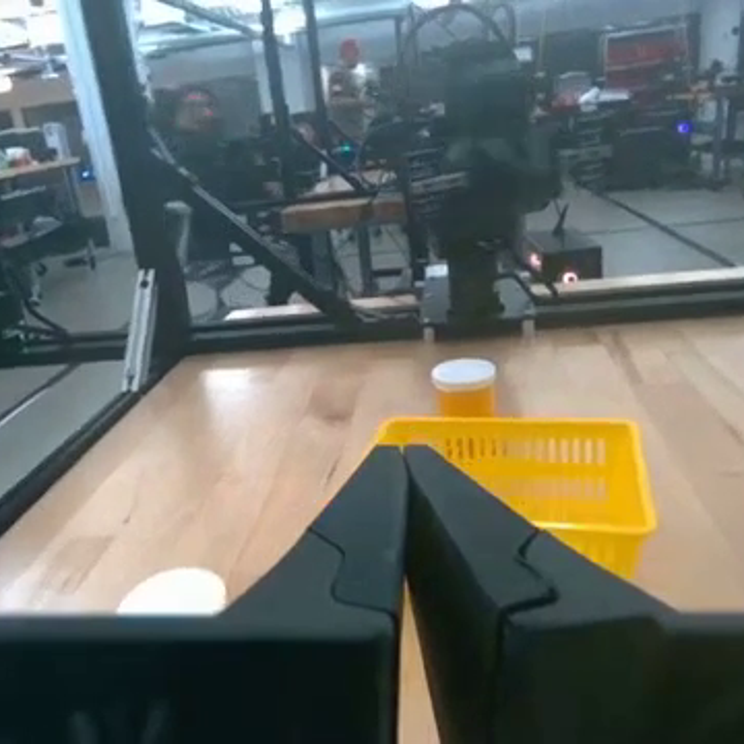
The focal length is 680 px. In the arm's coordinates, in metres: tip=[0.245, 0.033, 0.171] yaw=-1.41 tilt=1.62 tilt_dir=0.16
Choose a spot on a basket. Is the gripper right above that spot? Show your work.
Basket: pixel (542, 472)
Where the gripper would land: below the image
Error right in the image ≈ 0.091 m
Error up in the image ≈ 0.271 m
Image right, in the arm's axes = (cos(yaw), sin(yaw)) = (cos(-1.41), sin(-1.41)) = (0.160, -0.987)
Image up, in the arm's axes = (-sin(yaw), cos(yaw)) = (0.987, 0.160)
Move = error right · image right + error up · image up = 0.091 · (0.160, -0.987) + 0.271 · (0.987, 0.160) = (0.282, -0.046) m
Target = tip + move = (0.245, 0.033) + (0.282, -0.046) = (0.527, -0.013) m
Length of the move = √(0.282² + (-0.046)²) = 0.286 m
Lined up (within 0.02 m)? 0.286 ≥ 0.02, so no
